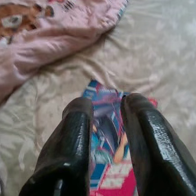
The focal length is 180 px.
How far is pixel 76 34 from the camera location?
443 mm

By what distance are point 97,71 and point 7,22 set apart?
30.4cm

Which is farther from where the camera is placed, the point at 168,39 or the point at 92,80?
the point at 168,39

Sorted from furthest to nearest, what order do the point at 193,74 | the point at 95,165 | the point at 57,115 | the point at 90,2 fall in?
the point at 90,2 → the point at 193,74 → the point at 57,115 → the point at 95,165

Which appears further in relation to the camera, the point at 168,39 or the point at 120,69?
the point at 168,39

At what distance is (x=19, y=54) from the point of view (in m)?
0.379

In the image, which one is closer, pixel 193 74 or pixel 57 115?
pixel 57 115

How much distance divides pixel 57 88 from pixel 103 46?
17.4 cm

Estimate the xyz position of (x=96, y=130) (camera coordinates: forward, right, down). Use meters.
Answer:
(0.325, -0.003, 0.060)

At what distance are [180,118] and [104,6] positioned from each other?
16.05 inches

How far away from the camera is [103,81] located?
404 mm

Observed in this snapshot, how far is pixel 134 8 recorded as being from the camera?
1.930 feet

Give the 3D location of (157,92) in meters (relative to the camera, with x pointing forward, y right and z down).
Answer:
(0.383, 0.130, -0.011)

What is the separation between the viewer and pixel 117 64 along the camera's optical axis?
1.434ft

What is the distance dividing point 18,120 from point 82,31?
257 mm

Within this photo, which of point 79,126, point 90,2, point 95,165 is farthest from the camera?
point 90,2

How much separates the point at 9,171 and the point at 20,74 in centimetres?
18.9

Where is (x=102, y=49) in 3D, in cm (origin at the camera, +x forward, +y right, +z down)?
(46.7, 1.2, -12.6)

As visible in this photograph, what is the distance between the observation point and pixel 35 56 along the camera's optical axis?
39.6cm

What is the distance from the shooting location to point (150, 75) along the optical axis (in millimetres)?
413

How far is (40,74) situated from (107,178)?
0.271m

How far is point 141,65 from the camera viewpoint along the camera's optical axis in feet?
1.422

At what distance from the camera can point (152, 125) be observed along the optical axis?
0.211 feet
